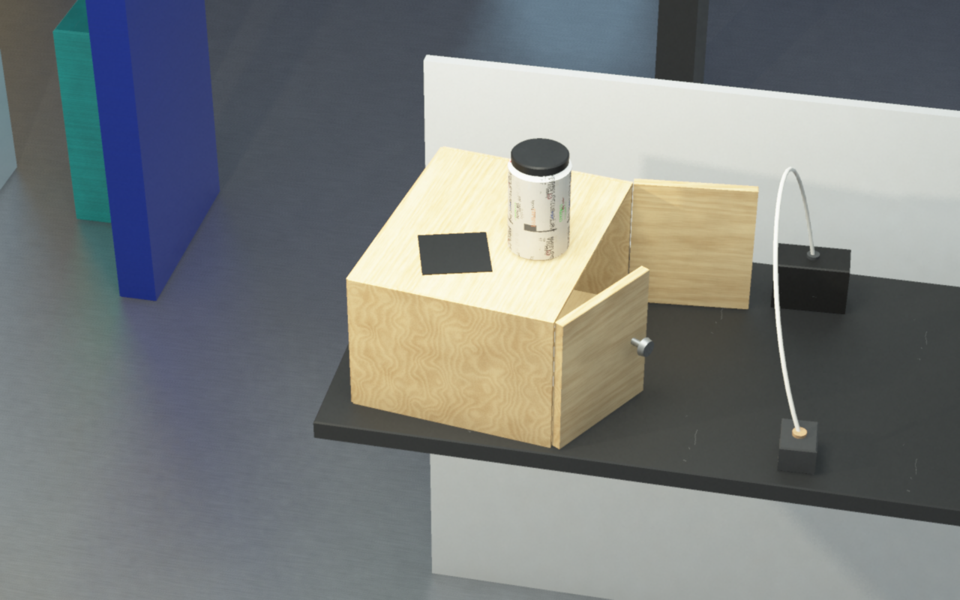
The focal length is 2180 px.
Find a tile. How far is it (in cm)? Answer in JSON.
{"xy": [454, 253], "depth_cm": 300.1}
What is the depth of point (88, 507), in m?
4.317
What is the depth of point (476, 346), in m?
2.939
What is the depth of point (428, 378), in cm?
300.1
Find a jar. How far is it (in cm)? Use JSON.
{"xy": [538, 199], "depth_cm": 292.6}
